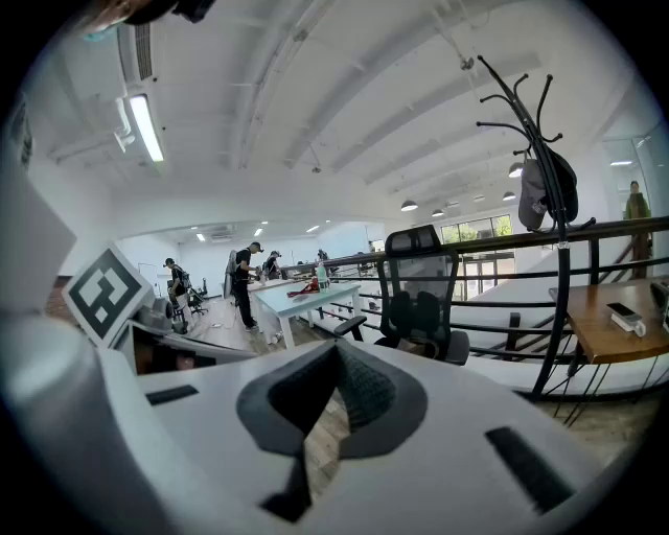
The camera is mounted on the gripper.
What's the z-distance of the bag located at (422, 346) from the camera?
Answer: Approximately 0.67 m
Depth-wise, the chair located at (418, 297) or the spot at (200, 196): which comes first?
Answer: The chair located at (418, 297)
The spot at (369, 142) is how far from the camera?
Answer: Approximately 3.01 m
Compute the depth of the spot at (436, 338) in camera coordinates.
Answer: Approximately 0.74 m
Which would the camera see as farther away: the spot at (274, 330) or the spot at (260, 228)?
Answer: The spot at (260, 228)
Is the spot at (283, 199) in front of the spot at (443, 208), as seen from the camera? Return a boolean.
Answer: True
